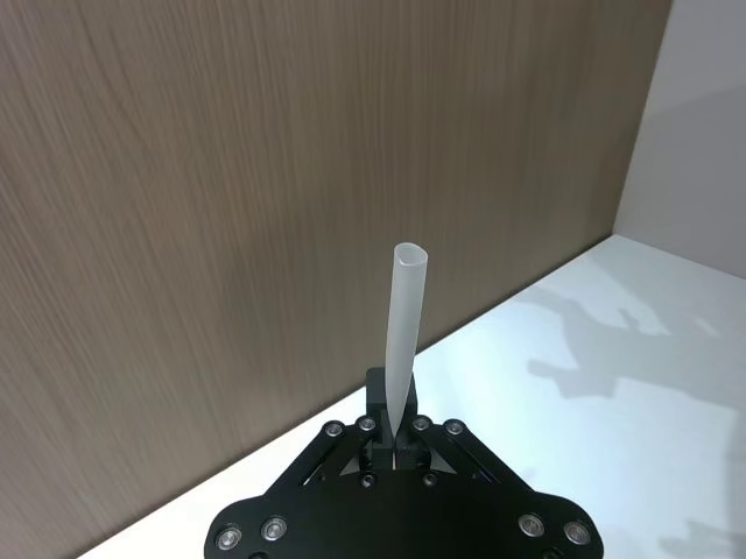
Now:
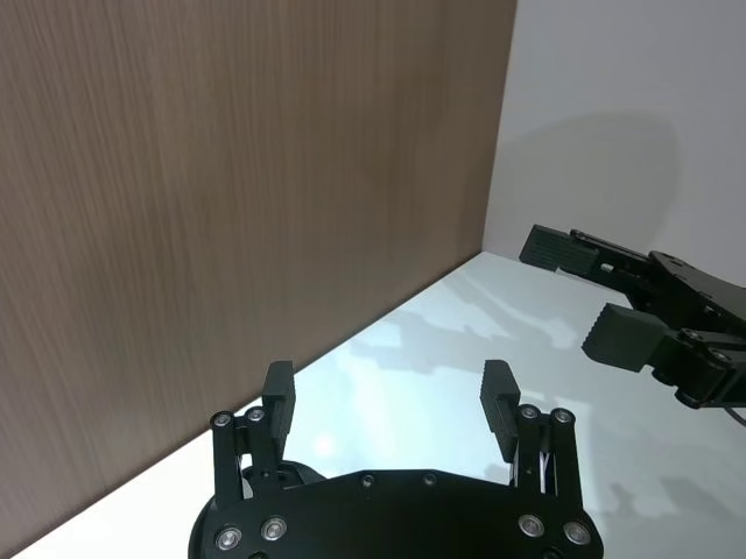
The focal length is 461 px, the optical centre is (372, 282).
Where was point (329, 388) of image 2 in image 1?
[440, 377]
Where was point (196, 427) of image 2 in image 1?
[320, 403]
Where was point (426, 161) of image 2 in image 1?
[557, 143]
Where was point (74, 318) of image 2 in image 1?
[220, 313]
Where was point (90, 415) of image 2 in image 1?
[232, 392]
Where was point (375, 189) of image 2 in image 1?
[500, 178]
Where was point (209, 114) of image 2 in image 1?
[339, 121]
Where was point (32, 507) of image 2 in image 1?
[189, 461]
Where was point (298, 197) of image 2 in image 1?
[421, 193]
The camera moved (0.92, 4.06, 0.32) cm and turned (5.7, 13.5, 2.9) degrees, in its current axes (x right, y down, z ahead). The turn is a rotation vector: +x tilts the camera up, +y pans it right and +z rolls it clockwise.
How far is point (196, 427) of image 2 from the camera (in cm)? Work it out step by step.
Same point in image 1: (320, 403)
Lens distortion: small
With the camera's turn undone = (320, 403) rotated by (-5.7, -13.5, -2.9) degrees = (209, 468)
Shift in y = 468 - 427 = 41 px
Pixels from centre = 468 - 282 = 186 px
Depth = (focal length * move down - pixels from centre * move ahead) / shift = (461 * 4.06 - 186 * 0.32) / 41 = (1871.66 - 59.52) / 41 = 1812.14 / 41 = 44.2 cm
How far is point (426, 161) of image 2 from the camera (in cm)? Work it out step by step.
Same point in image 1: (557, 143)
Lens distortion: small
With the camera's turn undone = (557, 143) rotated by (-5.7, -13.5, -2.9) degrees = (431, 193)
Shift in y = 193 - 161 = 32 px
Pixels from centre = 193 - 282 = -89 px
Depth = (focal length * move down - pixels from centre * move ahead) / shift = (461 * 4.06 - (-89) * 0.32) / 32 = (1871.66 - (-28.48)) / 32 = 1900.14 / 32 = 59.4 cm
